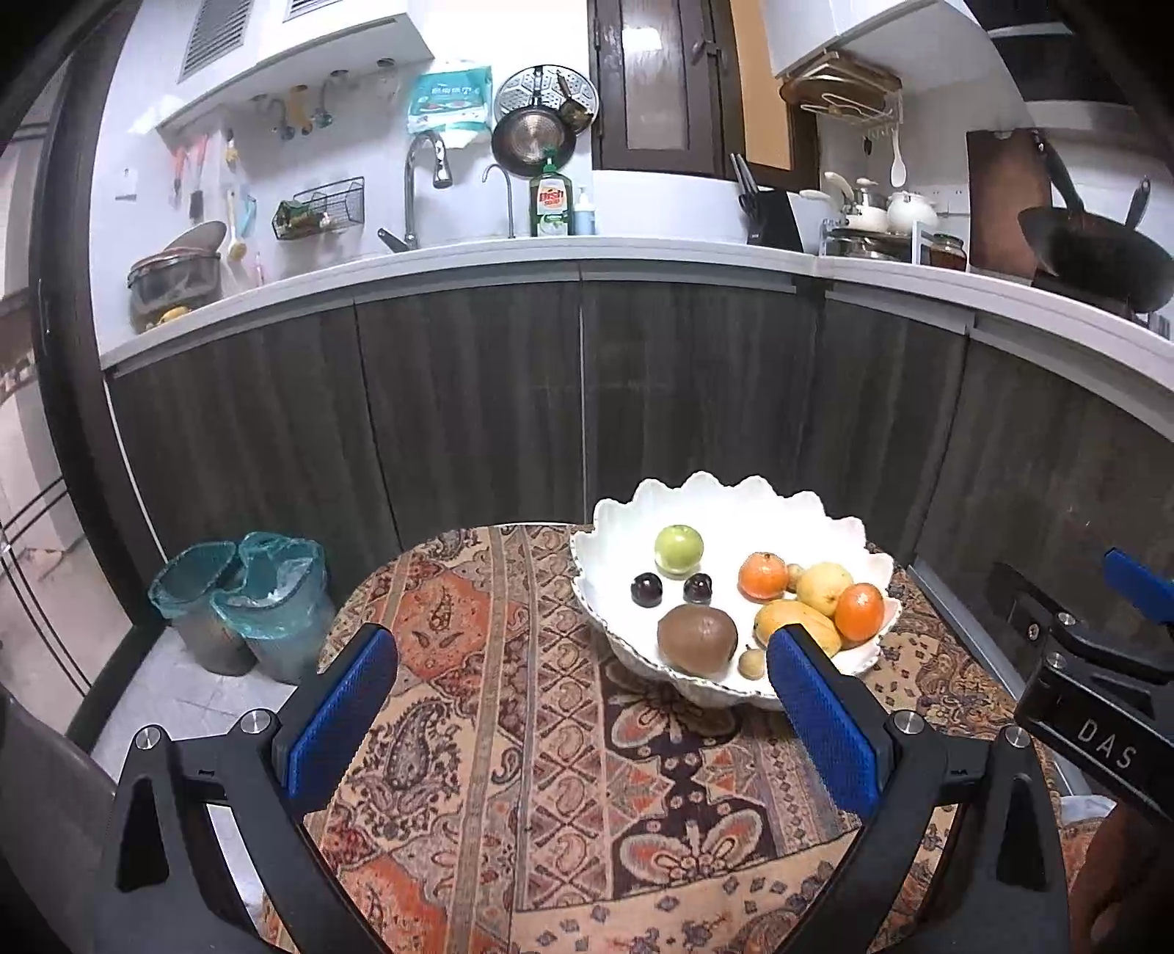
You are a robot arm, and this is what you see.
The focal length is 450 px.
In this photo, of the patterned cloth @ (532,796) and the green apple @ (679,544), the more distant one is the green apple.
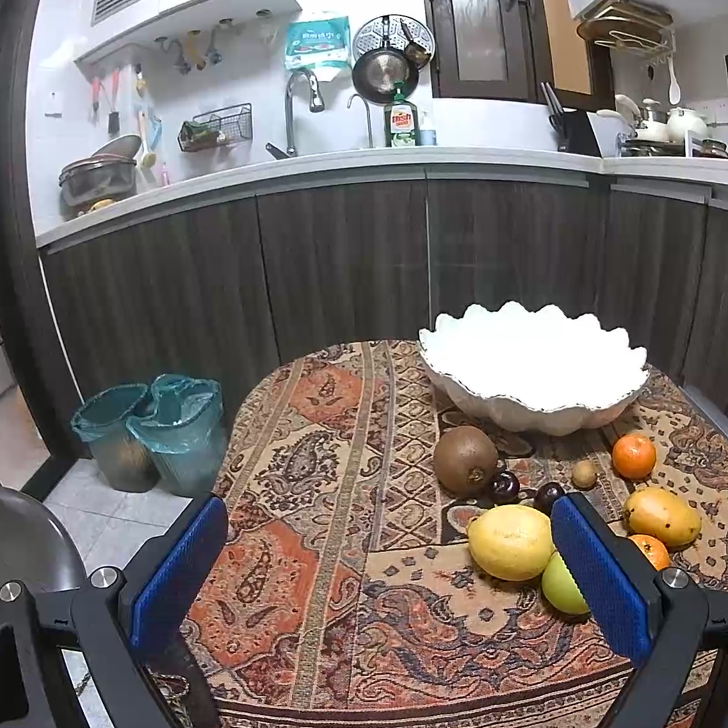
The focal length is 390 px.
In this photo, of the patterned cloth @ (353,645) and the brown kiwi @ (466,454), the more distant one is the brown kiwi.
